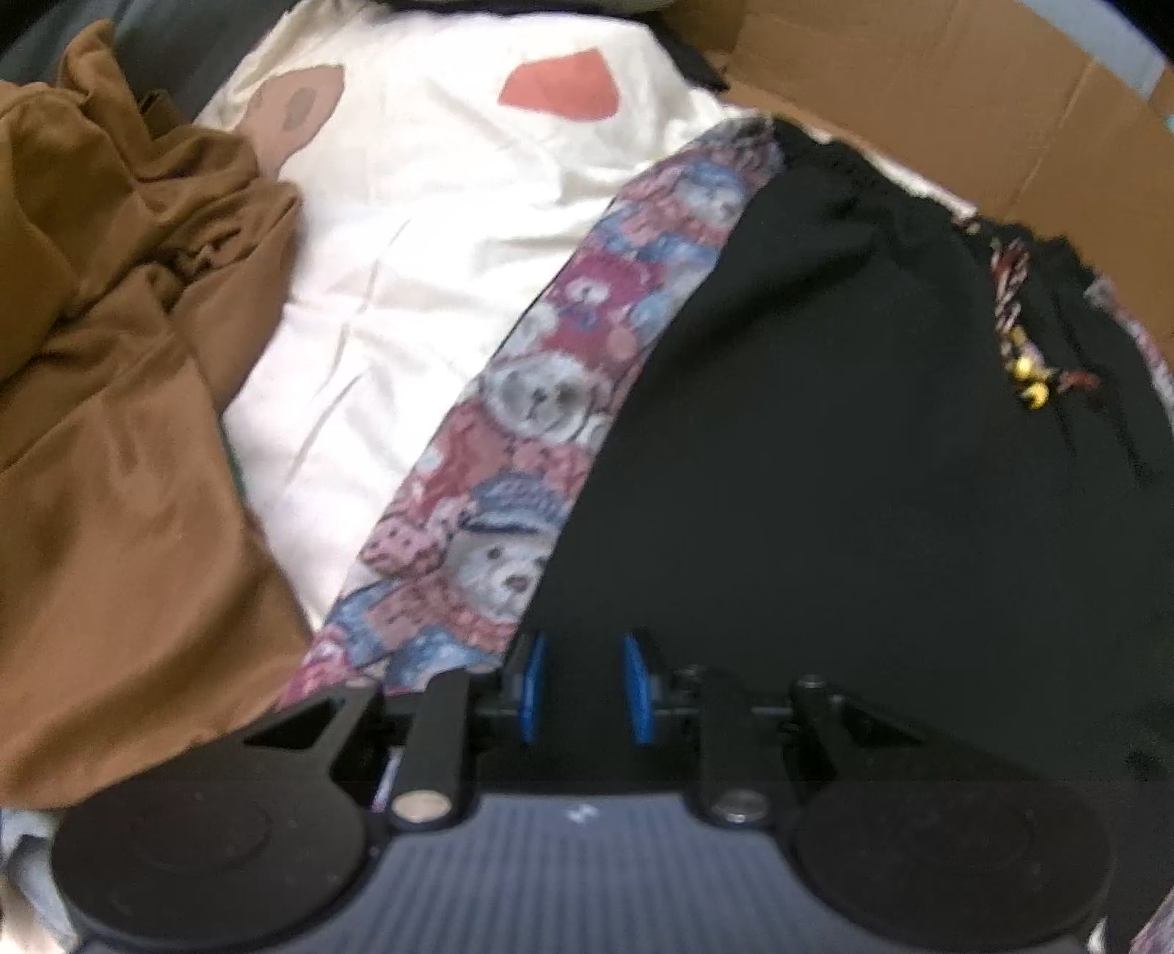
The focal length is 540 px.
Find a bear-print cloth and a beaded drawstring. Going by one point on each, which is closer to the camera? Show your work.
Bear-print cloth: pixel (544, 412), depth ≈ 18.2 cm
Beaded drawstring: pixel (1028, 368), depth ≈ 21.1 cm
Depths: 18.2 < 21.1
Answer: bear-print cloth
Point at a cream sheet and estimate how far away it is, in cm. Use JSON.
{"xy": [441, 243], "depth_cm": 21.6}
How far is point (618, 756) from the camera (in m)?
0.15
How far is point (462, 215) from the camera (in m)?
0.22
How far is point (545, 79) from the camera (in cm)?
23.2
